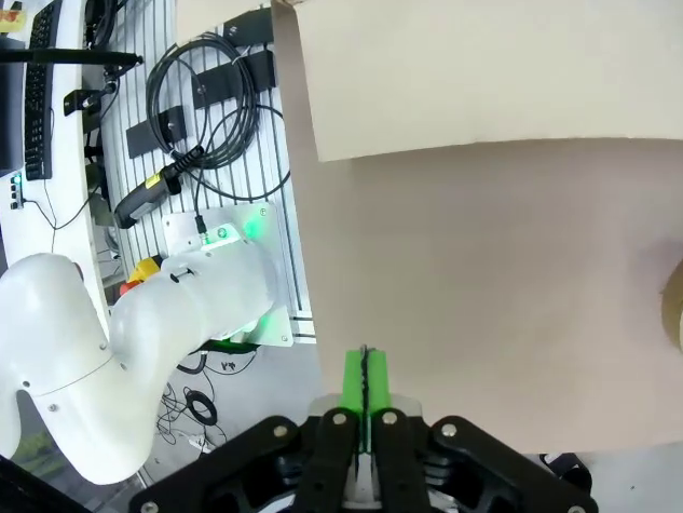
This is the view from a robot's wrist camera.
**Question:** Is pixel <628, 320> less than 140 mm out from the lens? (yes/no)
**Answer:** No

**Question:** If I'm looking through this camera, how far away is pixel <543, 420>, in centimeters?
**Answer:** Approx. 36.2 cm

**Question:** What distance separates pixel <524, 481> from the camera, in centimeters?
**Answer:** Approx. 7.2 cm

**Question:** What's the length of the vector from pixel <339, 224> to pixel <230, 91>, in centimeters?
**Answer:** Approx. 31.8 cm

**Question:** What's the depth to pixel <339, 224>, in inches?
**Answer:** Approx. 15.4 in

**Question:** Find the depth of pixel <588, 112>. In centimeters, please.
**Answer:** Approx. 20.0 cm

